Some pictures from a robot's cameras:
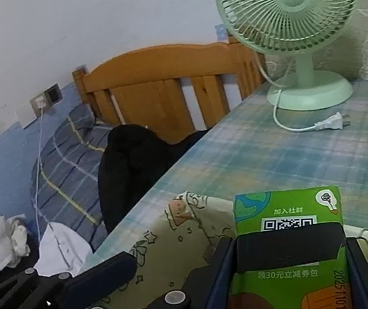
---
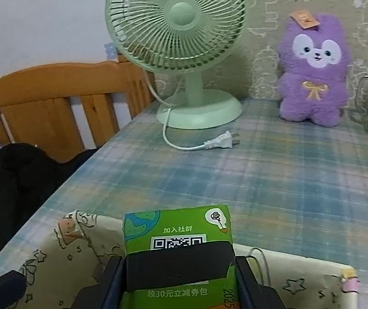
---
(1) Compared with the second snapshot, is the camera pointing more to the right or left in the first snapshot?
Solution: Left
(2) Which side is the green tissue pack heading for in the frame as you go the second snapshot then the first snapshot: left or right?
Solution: Right
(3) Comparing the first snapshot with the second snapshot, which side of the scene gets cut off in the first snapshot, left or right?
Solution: Right
